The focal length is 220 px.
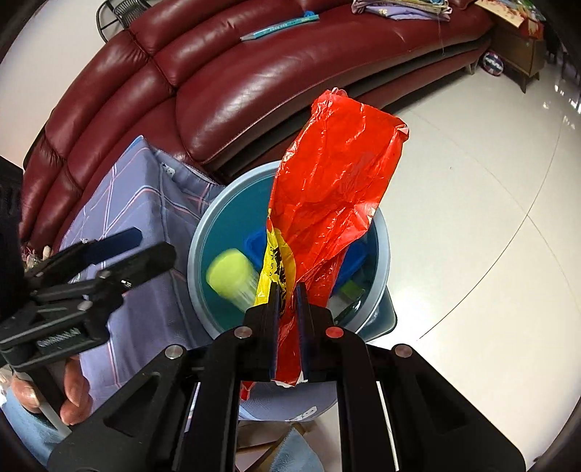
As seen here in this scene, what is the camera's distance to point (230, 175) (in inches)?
23.36

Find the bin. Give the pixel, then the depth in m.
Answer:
(383,232), 0.192 m

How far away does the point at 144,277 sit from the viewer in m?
0.10

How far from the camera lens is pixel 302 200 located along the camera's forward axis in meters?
0.12

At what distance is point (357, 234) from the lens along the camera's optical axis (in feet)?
0.41

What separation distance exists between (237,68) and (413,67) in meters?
0.60

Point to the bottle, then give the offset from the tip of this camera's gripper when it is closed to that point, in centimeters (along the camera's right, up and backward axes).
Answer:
(232, 274), offset (-6.3, -1.0, -11.8)

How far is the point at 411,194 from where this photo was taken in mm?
625

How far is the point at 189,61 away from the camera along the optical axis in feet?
2.19

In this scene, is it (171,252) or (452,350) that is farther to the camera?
(452,350)

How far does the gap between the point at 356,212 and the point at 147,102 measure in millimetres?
1050

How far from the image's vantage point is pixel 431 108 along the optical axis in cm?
71.3

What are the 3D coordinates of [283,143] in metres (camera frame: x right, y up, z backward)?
(-0.010, 0.256, -0.593)

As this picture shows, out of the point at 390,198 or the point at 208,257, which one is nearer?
the point at 208,257

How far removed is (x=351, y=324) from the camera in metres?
0.17

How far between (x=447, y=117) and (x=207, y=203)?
98.5 cm

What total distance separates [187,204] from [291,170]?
0.32 metres

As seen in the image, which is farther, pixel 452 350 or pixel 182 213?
pixel 452 350

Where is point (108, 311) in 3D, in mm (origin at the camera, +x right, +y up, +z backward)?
(-81, -35, -73)
